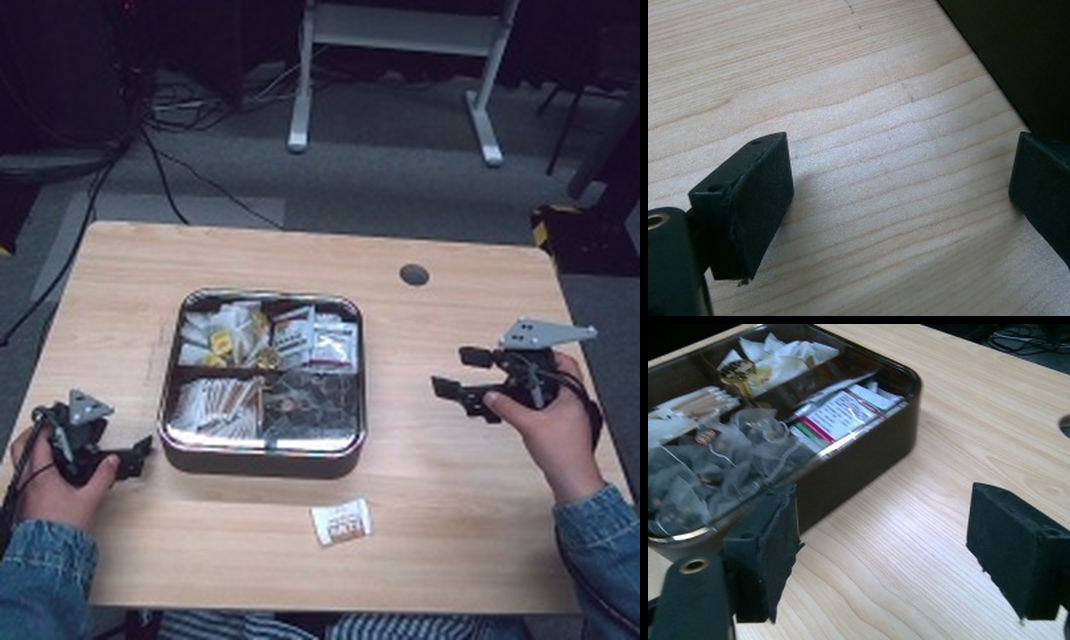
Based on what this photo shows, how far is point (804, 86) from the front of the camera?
0.12 meters

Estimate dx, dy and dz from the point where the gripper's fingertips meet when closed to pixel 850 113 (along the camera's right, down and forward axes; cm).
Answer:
(-1.7, -1.3, 0.8)

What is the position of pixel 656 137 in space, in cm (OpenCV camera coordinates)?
(-7.8, -0.8, 11.6)

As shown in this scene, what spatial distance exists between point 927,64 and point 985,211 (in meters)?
0.07

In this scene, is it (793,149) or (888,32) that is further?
(888,32)

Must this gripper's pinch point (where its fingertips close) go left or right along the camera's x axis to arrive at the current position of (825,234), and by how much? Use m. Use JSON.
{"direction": "left", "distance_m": 0.025}

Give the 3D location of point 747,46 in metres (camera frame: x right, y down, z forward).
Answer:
(-0.050, -0.051, 0.134)

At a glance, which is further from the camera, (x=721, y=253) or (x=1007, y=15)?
(x=1007, y=15)

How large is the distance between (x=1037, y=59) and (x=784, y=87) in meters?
0.10

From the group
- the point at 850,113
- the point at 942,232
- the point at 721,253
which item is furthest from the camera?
the point at 850,113

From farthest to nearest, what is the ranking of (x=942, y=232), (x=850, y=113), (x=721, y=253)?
1. (x=850, y=113)
2. (x=942, y=232)
3. (x=721, y=253)

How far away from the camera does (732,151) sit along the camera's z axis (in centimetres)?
11.2

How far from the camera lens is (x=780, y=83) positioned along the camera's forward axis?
12.4 centimetres

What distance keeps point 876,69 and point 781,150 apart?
0.198 feet

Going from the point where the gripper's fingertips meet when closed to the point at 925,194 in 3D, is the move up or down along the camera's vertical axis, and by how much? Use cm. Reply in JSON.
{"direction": "down", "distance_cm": 1.7}

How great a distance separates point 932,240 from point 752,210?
0.06 meters

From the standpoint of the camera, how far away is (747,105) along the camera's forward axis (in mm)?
120

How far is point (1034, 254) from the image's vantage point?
8.8 cm

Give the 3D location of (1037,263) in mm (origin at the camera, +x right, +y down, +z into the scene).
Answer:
(58, 34, 87)

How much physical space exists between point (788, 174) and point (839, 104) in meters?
0.04

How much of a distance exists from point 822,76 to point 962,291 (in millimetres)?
97

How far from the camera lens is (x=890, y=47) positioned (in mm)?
128

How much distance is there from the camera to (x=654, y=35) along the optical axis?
140 mm

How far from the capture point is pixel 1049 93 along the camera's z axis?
0.09 meters

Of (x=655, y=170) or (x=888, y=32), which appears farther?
(x=888, y=32)

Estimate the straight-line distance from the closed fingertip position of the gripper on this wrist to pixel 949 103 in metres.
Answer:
0.03

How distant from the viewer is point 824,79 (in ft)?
0.40
